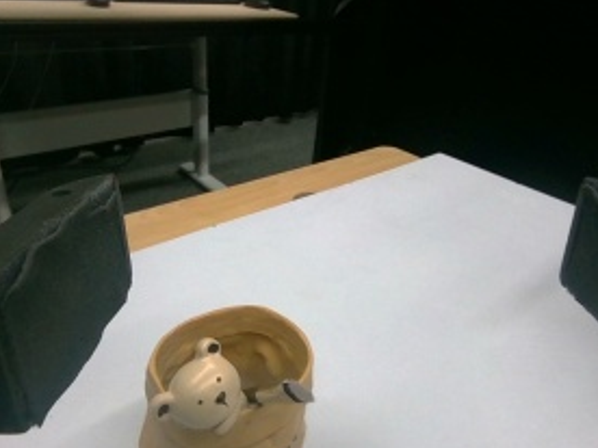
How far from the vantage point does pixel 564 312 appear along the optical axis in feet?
1.304

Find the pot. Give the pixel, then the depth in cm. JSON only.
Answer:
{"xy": [226, 414], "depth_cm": 18.3}

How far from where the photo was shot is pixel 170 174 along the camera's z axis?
6.650ft

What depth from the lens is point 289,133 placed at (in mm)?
2603

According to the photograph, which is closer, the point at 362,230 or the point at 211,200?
the point at 362,230

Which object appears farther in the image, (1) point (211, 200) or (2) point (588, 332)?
(1) point (211, 200)

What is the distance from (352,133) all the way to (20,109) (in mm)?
1209

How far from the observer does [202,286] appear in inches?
15.32

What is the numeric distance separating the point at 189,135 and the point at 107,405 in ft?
7.381

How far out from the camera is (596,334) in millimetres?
375

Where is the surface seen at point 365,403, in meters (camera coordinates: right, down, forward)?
(0.042, 0.115, 0.301)

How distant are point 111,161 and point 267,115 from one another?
91.8 centimetres

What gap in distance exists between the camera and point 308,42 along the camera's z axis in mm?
2559

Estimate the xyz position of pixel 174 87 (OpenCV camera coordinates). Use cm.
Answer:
(-55.8, -61.4, 211.1)

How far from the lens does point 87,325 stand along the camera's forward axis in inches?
3.10

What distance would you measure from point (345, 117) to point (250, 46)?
103.6cm

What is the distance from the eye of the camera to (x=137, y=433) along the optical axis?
27.1 centimetres

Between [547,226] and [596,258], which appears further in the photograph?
[547,226]
